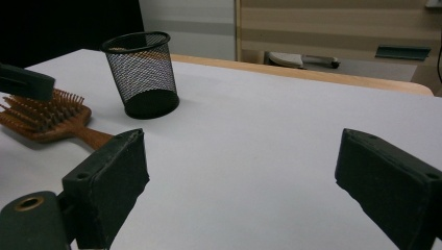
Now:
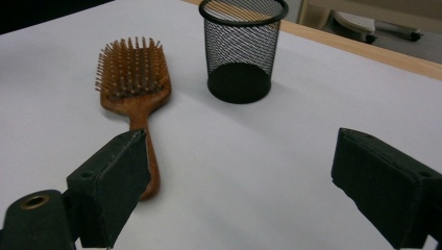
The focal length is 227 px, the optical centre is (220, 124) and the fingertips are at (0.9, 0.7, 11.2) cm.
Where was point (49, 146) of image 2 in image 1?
out of view
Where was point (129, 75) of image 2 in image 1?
[47, 109]
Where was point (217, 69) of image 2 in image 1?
[131, 98]
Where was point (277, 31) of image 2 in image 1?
[169, 55]
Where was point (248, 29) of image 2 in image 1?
[142, 54]
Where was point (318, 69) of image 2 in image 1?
[221, 85]
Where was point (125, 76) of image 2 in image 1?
[44, 111]
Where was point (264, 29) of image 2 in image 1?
[155, 52]
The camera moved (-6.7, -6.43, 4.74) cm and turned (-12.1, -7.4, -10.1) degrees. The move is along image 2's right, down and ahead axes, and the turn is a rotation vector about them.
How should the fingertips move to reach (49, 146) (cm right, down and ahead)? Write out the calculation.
In image 1: out of view, so can't triangulate
Depth ≈ 22.8 cm
Right of the camera = (x − centre x) × depth / focal length = (49 − 220) × 22.8 / 227 = -17.2 cm
Down from the camera = (y − centre y) × depth / focal length = (146 − 124) × 22.8 / 227 = 2.2 cm
Offset = (right, down, depth) − fingertips = (-17.2, 2.2, 22.8) − (0.9, 0.7, 11.2) = (-18.1, 1.5, 11.6) cm
Would the fingertips close on that exact spot? no
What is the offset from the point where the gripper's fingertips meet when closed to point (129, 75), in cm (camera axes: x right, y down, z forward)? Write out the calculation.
In image 1: (47, 109)
Lens distortion: small
Without the rotation = (47, 109) rotated by (12.1, 7.4, 10.1) degrees = (91, 36)
Parallax in y = 36 − 75 = -39 px
Pixels from centre = 36 − 124 = -88 px
Depth = (focal length × move down − pixels from centre × move ahead) / parallax = (227 × (-6.43) − (-88) × 4.74) / (-39) = (-1459.61 − (-417.12)) / (-39) = -1042.49 / (-39) = 26.7 cm
Right of the camera = (x − centre x) × depth / focal length = (129 − 220) × 26.7 / 227 = -10.7 cm
Down from the camera = (y − centre y) × depth / focal length = (75 − 124) × 26.7 / 227 = -5.8 cm
Offset = (right, down, depth) − fingertips = (-10.7, -5.8, 26.7) − (0.9, 0.7, 11.2) = (-11.6, -6.5, 15.5) cm
Would the fingertips close on that exact spot? no
